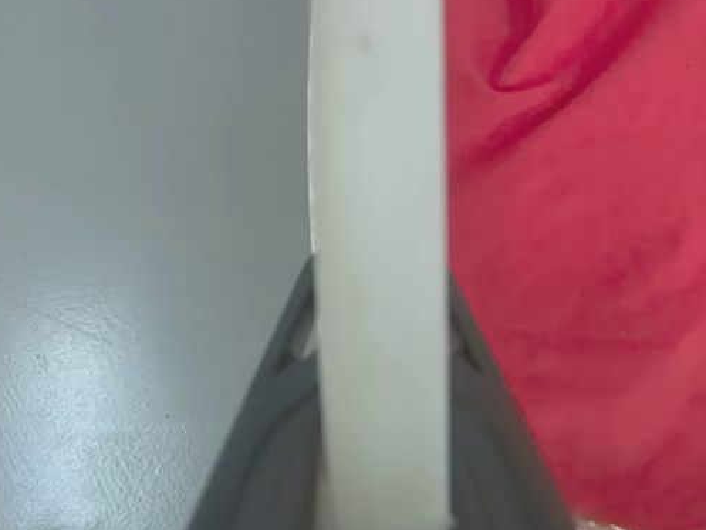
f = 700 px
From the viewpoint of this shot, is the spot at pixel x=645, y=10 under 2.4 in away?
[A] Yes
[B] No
[B]
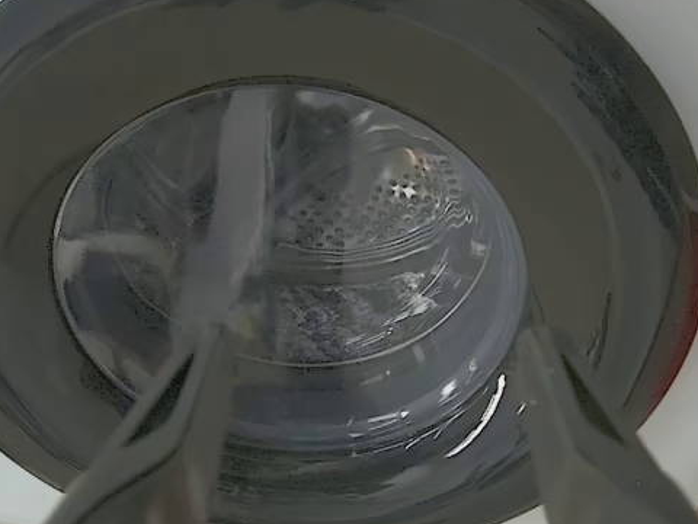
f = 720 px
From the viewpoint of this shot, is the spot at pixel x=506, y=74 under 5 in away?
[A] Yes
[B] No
[B]
